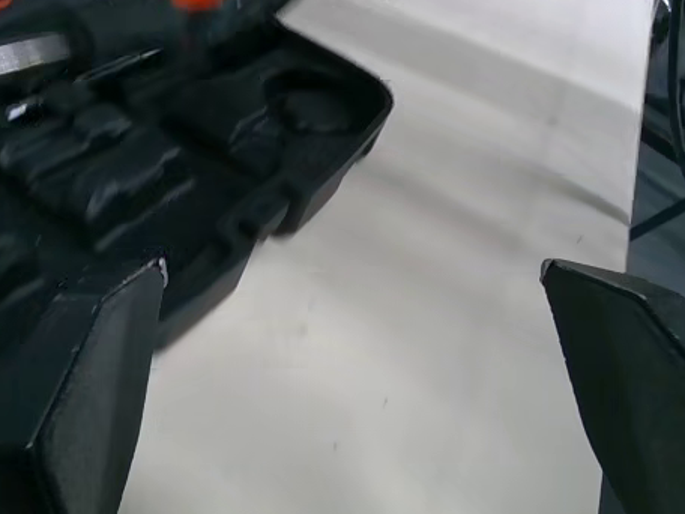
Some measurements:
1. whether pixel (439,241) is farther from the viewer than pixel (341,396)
Yes.
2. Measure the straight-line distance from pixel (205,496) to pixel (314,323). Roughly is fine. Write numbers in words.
Seven centimetres.
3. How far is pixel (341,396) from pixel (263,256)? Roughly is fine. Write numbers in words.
Six centimetres.
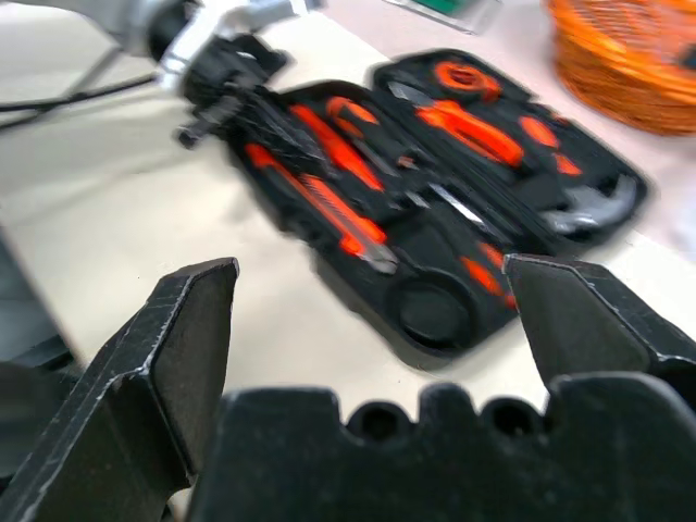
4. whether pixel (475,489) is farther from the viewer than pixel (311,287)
No.
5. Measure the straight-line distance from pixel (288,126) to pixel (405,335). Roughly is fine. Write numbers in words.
Sixteen centimetres.
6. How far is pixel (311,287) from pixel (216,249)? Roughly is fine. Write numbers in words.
Six centimetres.
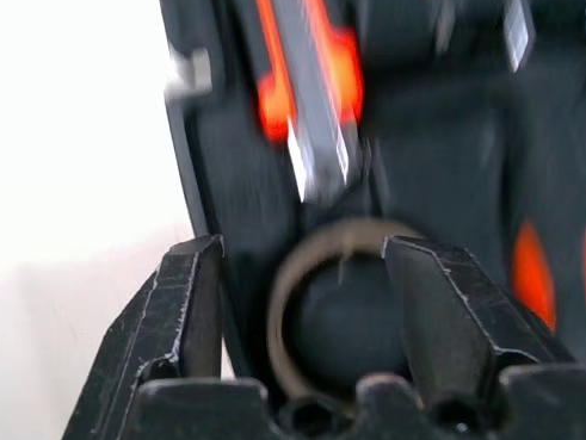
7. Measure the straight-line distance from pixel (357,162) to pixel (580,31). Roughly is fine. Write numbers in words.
Seven centimetres.
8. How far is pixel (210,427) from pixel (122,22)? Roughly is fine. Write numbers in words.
Fourteen centimetres.
